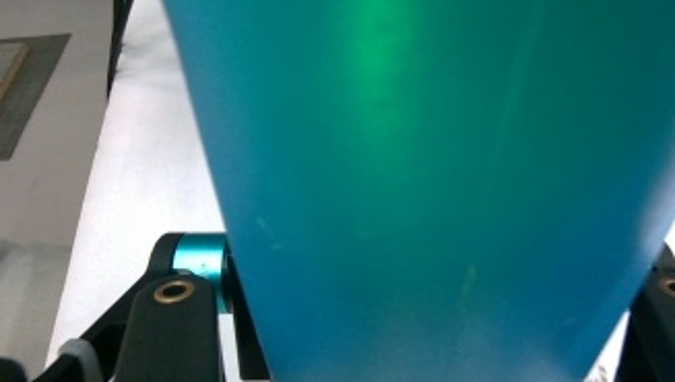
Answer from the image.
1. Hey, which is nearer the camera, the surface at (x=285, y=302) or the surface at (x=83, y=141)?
The surface at (x=285, y=302)
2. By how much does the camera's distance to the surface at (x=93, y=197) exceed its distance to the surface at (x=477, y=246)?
About 22.2 centimetres
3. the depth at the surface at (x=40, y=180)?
About 125.3 centimetres
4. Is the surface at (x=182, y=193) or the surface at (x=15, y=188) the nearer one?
The surface at (x=182, y=193)
